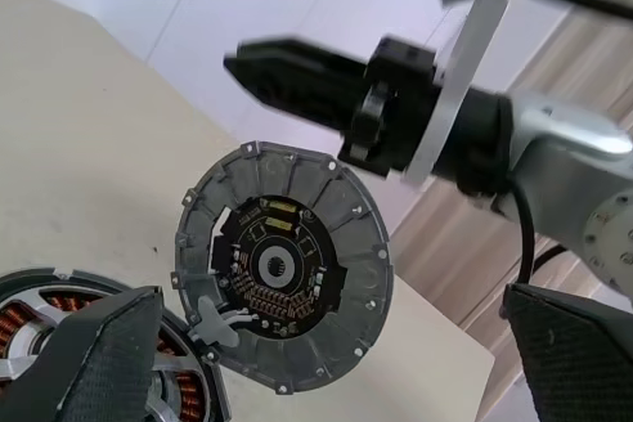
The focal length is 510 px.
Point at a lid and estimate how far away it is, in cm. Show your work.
Pixel: (286, 266)
Opposite edges: (263, 382), (304, 150)
Apparent span = √((304 − 263)² + (382 − 150)²) = 236 px
Actual span ≈ 8.4 cm
Distance = focal length × actual span / apparent span = 510 × 8.4 / 236 = 18.2 cm
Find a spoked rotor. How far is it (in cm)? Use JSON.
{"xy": [31, 340], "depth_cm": 16.9}
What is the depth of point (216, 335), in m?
0.185
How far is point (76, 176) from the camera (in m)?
0.326
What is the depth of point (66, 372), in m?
0.065
